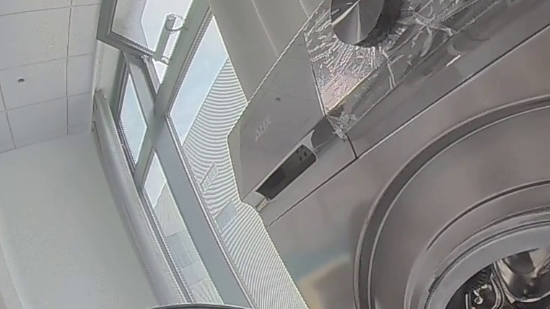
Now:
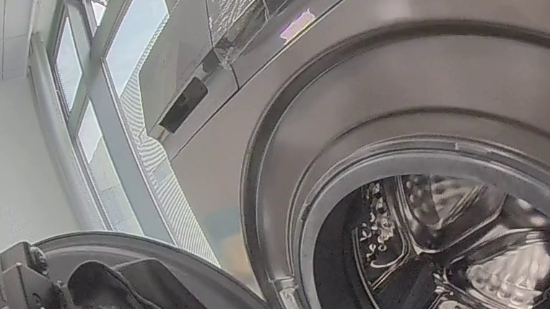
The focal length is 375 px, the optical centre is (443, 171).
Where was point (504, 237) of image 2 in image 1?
out of view
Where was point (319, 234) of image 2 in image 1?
[447, 304]
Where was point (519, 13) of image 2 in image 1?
out of view
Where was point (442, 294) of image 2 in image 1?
out of view
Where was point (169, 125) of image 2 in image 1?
[267, 191]
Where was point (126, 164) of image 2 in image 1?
[193, 215]
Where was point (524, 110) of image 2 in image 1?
out of view
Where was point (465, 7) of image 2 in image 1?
out of view
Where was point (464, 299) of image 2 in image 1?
out of view
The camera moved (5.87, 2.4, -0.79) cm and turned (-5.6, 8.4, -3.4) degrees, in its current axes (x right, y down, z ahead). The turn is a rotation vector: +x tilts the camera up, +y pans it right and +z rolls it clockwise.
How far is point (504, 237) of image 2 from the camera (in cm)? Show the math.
Match in image 1: out of view, so can't triangulate
Estimated depth ≈ 56.7 cm
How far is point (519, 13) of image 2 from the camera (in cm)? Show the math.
Match in image 1: out of view, so can't triangulate
Estimated depth ≈ 17.1 cm
